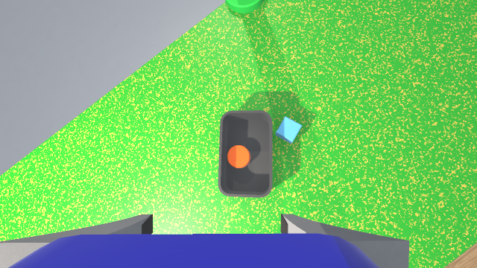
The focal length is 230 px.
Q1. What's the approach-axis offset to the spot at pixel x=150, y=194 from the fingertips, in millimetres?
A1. 300 millimetres.

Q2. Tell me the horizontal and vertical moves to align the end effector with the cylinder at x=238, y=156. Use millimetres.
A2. 20 millimetres right, 9 millimetres up.

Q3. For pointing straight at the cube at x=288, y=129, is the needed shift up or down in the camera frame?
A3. Up.

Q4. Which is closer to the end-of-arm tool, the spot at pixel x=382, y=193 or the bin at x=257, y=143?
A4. The bin at x=257, y=143.

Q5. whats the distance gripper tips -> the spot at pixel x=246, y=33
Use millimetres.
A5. 425 millimetres.

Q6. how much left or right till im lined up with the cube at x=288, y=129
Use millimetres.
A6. 107 millimetres right.

